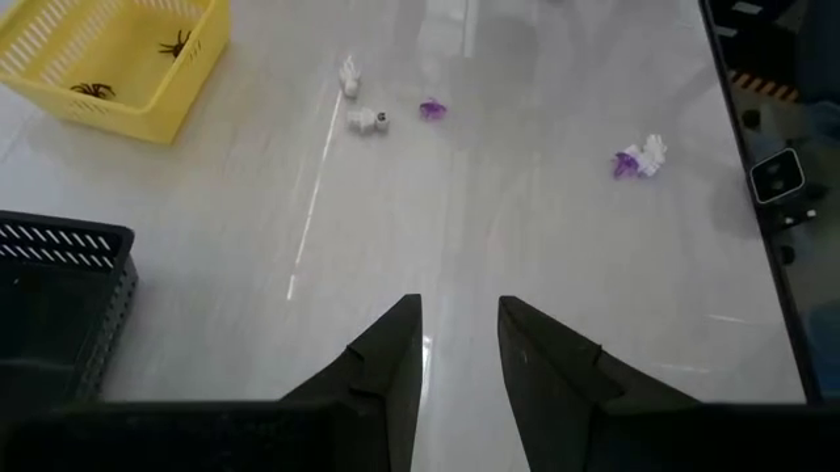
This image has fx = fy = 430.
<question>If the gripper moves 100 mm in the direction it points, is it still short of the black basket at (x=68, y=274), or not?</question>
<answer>yes</answer>
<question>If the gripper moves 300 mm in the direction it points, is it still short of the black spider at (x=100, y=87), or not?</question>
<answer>no</answer>
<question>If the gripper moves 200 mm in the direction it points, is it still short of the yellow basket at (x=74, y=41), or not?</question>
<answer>yes</answer>
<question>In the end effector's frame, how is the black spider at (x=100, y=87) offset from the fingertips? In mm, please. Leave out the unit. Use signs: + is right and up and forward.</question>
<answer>(-261, 56, 250)</answer>
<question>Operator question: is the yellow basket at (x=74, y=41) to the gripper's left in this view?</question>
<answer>yes</answer>
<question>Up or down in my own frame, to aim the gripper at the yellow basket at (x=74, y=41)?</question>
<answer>up</answer>
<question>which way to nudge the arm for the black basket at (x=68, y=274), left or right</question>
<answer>left</answer>
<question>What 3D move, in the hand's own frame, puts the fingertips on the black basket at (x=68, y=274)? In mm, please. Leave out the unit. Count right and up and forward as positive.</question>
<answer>(-239, -58, 150)</answer>
